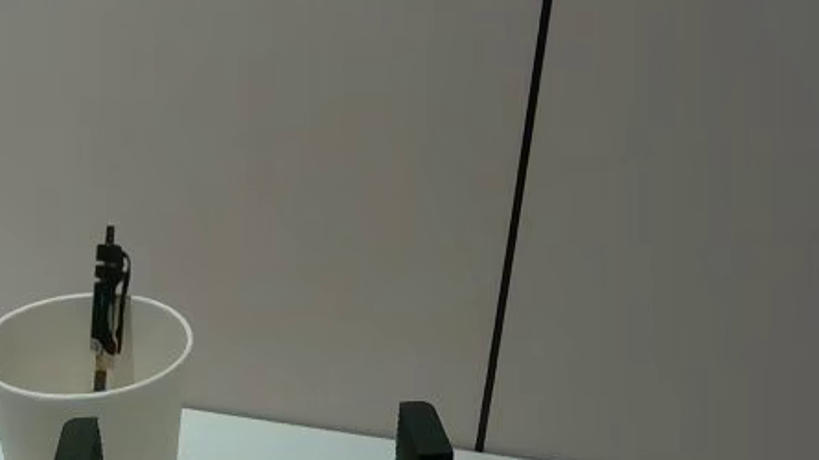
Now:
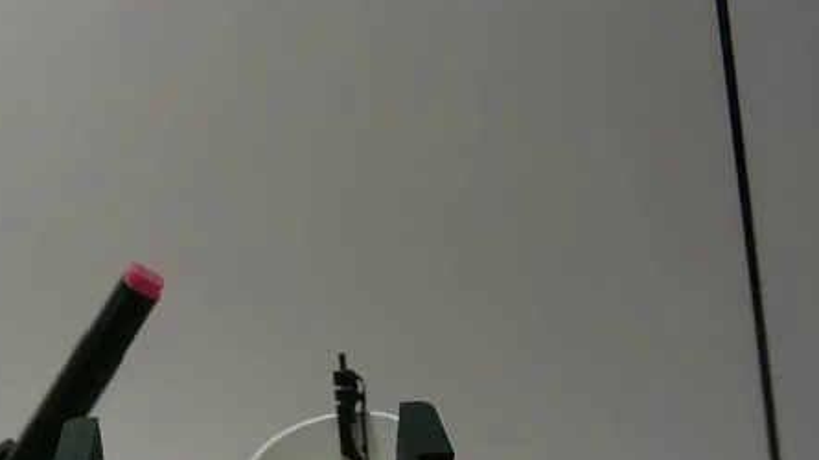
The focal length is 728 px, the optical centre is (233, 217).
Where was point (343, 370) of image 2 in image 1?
[108, 244]
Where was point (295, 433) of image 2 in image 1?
[40, 308]
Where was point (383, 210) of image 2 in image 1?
[183, 83]
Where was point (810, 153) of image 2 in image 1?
[594, 104]
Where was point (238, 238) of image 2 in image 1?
[8, 84]
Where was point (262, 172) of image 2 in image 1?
[53, 10]
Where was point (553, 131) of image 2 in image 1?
[377, 31]
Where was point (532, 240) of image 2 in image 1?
[330, 143]
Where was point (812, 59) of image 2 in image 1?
[620, 12]
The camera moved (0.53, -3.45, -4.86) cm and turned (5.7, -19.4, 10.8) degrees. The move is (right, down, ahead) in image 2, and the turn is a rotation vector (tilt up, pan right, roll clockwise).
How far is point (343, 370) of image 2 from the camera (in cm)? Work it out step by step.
Same point in image 1: (108, 244)
Lens distortion: small
With the camera's turn undone = (108, 244) rotated by (-5.7, 19.4, -10.8) degrees = (370, 317)
Parallax in y = 317 − 370 = -53 px
Pixels from centre = 317 − 217 = 100 px
Depth = (focal length × move down − pixels from centre × move ahead) ÷ parallax = (728 × (-3.45) − 100 × (-4.86)) ÷ (-53) = (-2511.6 − (-486)) ÷ (-53) = -2025.6 ÷ (-53) = 38.2 cm
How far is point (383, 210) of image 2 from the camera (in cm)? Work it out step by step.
Same point in image 1: (183, 83)
Lens distortion: small
With the camera's turn undone = (183, 83) rotated by (-5.7, 19.4, -10.8) degrees = (414, 142)
Parallax in y = 142 − 210 = -68 px
Pixels from centre = 142 − 217 = -75 px
Depth = (focal length × move down − pixels from centre × move ahead) ÷ parallax = (728 × (-3.45) − (-75) × (-4.86)) ÷ (-68) = (-2511.6 − 364.5) ÷ (-68) = -2876.1 ÷ (-68) = 42.3 cm
